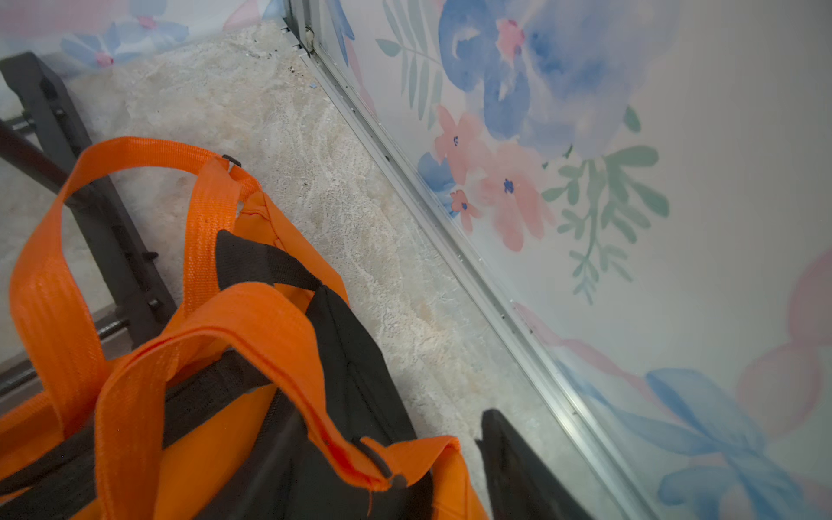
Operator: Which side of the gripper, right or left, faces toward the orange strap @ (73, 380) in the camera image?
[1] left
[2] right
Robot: 1
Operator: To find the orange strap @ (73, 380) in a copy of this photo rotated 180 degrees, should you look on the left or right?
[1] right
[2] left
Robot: 1
